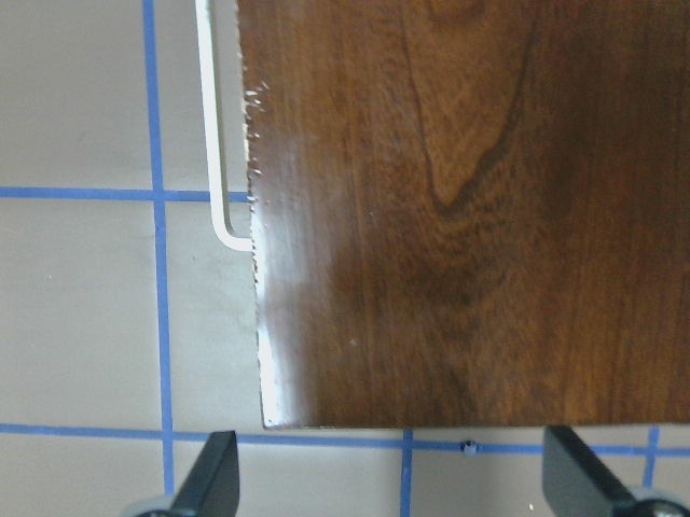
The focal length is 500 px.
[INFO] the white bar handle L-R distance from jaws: 9.8 cm left
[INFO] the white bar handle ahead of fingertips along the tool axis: 15.6 cm
